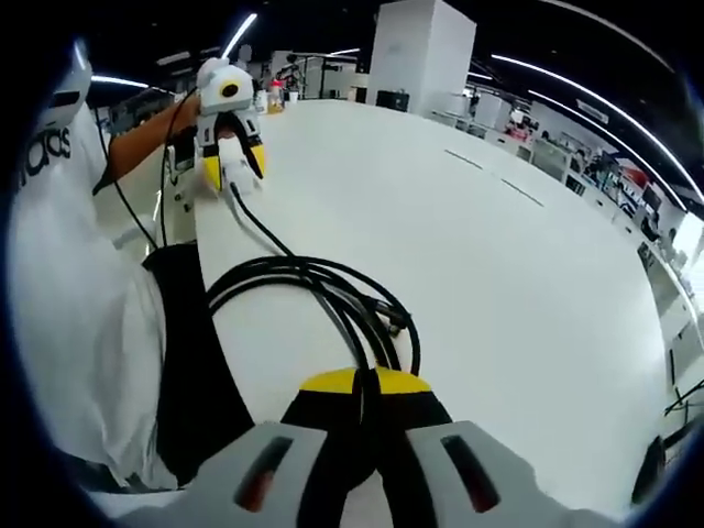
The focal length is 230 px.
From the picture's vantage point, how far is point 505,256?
22.8cm

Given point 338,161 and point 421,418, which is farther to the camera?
point 338,161

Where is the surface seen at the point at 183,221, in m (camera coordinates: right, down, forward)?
(-1.458, -0.377, 1.414)

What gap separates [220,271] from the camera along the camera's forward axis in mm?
170

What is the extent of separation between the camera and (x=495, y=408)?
113mm

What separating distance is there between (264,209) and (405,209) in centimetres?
16.5

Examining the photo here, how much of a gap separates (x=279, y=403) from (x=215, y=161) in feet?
0.932

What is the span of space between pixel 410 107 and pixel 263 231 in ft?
10.618

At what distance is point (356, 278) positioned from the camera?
18.0cm

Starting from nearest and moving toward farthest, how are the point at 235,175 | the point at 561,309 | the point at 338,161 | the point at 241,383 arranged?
the point at 241,383, the point at 561,309, the point at 235,175, the point at 338,161

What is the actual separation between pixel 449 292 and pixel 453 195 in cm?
20.5

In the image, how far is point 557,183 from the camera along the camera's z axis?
2.186 feet

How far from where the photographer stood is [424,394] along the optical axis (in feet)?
0.266

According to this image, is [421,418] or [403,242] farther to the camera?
[403,242]

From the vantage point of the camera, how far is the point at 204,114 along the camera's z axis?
0.705 ft

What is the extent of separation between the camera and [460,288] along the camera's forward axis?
0.611 feet

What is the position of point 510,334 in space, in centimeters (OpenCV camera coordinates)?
(11.7, 5.3, 15.5)

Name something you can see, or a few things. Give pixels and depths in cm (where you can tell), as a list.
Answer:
- adapter (231, 174): 24.4 cm
- cable (331, 298)
- table (506, 254): 23.2 cm
